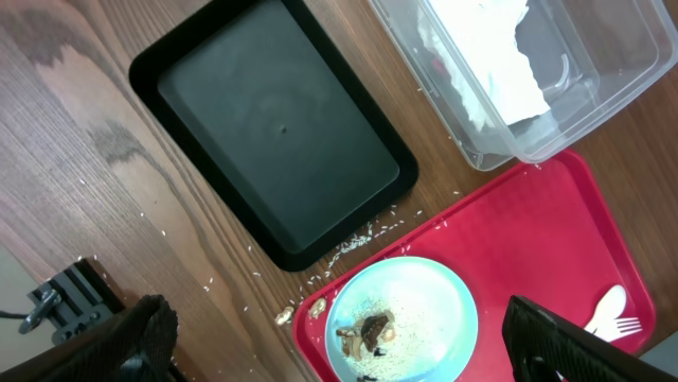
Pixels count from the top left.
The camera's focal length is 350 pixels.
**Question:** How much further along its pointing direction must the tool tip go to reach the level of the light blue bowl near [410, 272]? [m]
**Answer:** Around 0.262 meters to go.

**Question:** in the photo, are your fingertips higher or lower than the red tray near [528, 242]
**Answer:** In the photo, the fingertips appear lower than the red tray near [528, 242].

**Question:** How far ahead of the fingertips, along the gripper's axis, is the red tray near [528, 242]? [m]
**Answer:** 0.291 meters in the pointing direction.

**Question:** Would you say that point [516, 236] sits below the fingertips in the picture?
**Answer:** No.

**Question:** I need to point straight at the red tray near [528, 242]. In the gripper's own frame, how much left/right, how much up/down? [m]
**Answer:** To line the gripper up with the red tray near [528, 242] in its own frame, it should move 0.239 meters right and 0.176 meters down.

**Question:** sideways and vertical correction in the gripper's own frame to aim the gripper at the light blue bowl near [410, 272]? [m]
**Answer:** The sideways and vertical offset from the gripper's axis to the light blue bowl near [410, 272] is 0.086 meters right and 0.199 meters down.

